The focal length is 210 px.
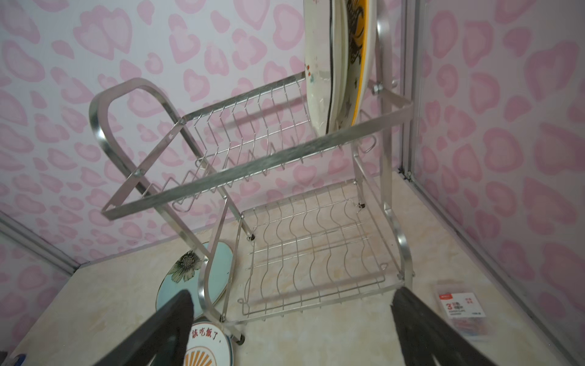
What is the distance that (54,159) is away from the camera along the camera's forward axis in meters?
0.54

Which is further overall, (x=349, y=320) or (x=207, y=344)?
(x=207, y=344)

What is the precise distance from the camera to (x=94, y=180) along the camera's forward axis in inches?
22.96

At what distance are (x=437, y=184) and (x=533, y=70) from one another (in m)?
0.30

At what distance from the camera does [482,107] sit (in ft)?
1.13

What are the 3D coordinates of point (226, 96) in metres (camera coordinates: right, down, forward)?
(-0.153, -0.197, 0.492)

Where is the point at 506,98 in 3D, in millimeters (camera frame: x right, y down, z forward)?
(321, -119, 303)

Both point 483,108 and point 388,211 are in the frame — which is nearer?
point 388,211

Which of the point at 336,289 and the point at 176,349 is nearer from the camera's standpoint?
the point at 176,349

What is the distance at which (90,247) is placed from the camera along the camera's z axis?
0.72m

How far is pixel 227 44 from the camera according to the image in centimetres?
43.6

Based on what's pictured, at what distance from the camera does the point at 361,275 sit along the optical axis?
408mm

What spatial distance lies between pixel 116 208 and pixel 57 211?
2.296 feet

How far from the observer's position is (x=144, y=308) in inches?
20.01

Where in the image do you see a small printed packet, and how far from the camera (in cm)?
(460, 306), 30.4 cm

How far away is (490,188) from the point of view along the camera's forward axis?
373 mm

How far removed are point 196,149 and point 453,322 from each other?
516 mm

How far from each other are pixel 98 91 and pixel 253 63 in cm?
36.0
